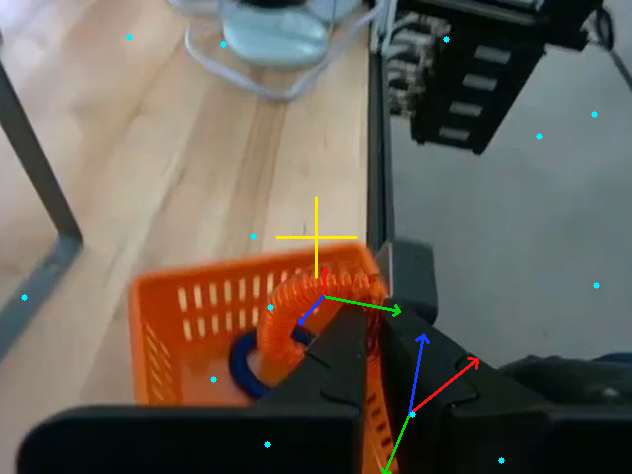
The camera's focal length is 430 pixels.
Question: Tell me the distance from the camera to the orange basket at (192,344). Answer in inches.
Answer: around 8.7 inches

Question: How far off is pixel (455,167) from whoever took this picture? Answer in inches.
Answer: around 60.0 inches

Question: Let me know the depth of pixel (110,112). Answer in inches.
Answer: around 13.1 inches

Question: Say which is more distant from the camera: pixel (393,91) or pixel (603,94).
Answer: pixel (603,94)

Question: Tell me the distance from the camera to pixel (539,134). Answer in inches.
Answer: around 68.1 inches

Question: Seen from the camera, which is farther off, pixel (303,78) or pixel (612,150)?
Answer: pixel (612,150)

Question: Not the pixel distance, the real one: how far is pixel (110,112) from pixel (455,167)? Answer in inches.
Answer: around 54.0 inches

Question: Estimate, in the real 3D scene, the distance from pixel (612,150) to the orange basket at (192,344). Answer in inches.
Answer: around 81.6 inches

